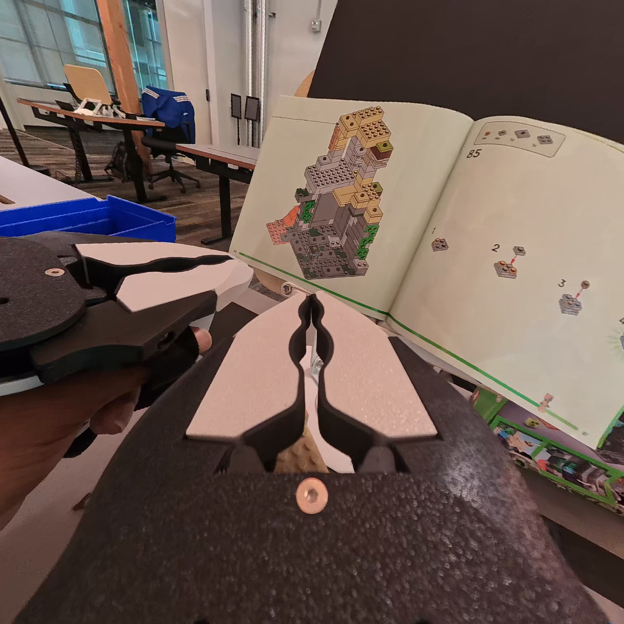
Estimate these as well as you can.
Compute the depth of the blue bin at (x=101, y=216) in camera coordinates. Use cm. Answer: around 62.3 cm
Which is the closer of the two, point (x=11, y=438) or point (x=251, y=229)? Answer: point (x=11, y=438)
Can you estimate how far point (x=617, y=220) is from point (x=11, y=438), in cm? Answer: around 33.9 cm
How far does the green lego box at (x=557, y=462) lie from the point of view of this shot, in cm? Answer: around 30.8 cm
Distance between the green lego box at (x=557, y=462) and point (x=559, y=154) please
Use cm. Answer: around 33.5 cm
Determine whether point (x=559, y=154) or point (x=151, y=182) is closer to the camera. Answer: point (x=559, y=154)
